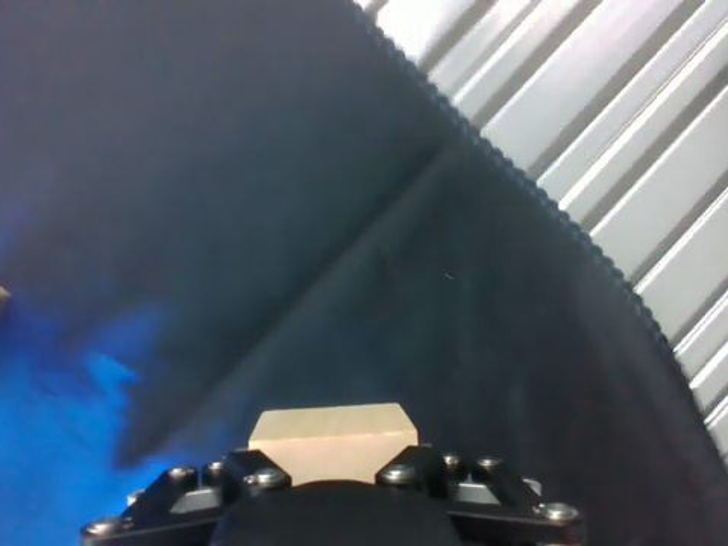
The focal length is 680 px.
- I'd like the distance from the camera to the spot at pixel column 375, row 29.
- Roughly 36.0 cm
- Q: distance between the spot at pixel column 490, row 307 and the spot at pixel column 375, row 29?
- Roughly 16.0 cm
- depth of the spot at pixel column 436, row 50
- Roughly 36.4 cm
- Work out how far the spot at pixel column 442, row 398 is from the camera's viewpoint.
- Roughly 37.4 cm
